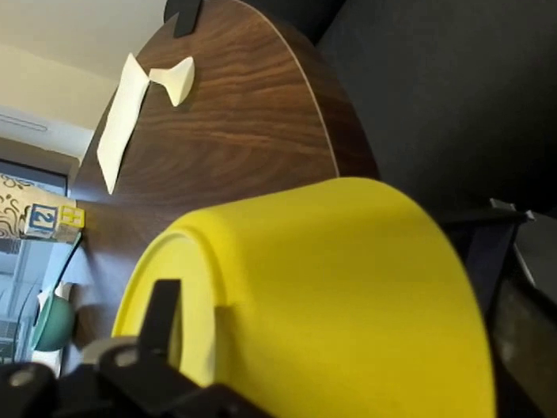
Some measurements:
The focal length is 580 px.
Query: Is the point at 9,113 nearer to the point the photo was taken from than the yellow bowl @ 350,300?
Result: no
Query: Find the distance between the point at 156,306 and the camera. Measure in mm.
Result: 136 millimetres
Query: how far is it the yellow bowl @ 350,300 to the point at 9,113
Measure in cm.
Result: 170.6 centimetres
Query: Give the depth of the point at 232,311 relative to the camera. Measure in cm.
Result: 15.9 centimetres
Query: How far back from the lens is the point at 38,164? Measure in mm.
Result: 1726 millimetres
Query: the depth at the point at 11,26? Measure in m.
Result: 1.744 metres
